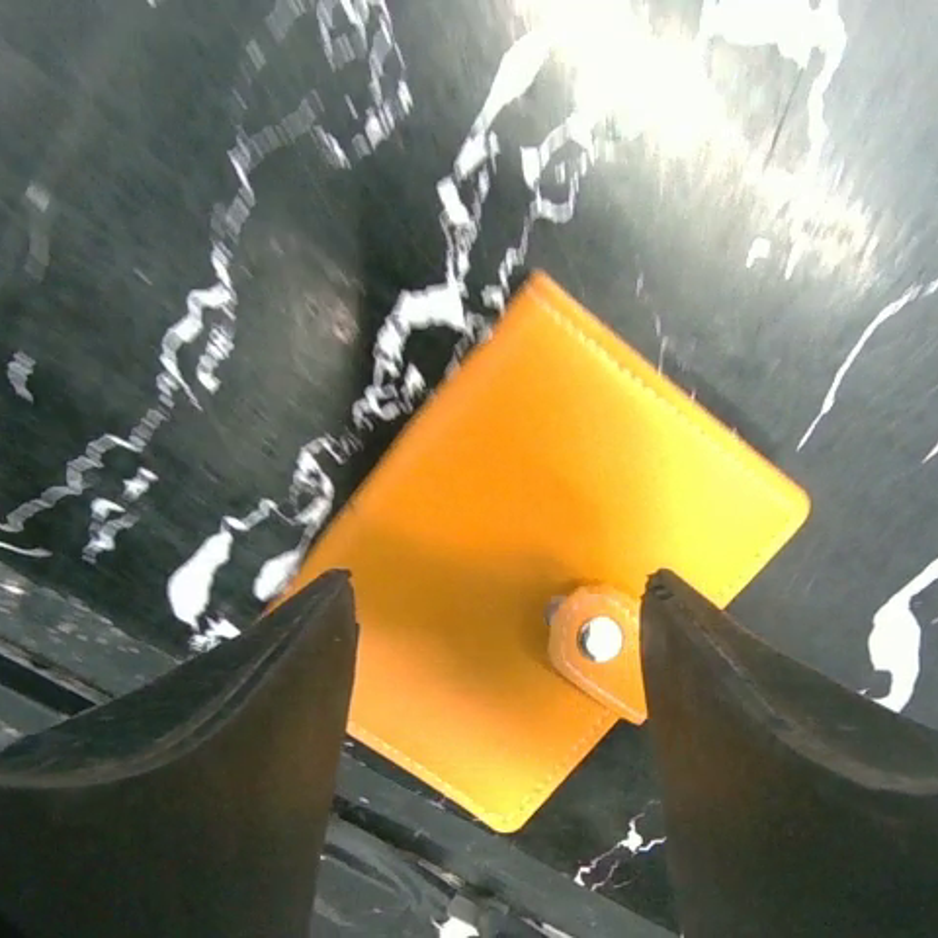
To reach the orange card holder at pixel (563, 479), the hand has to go right.
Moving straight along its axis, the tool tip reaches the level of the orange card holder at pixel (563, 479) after 2.8 cm.
